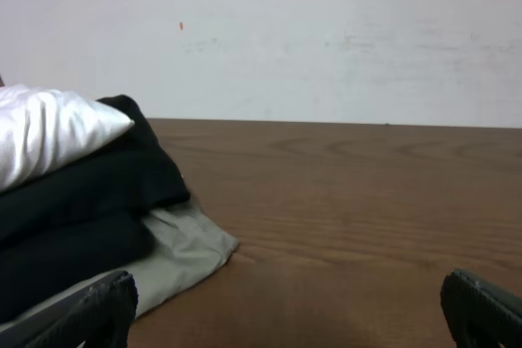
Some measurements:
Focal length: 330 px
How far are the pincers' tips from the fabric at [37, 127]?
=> About 9.2 inches.
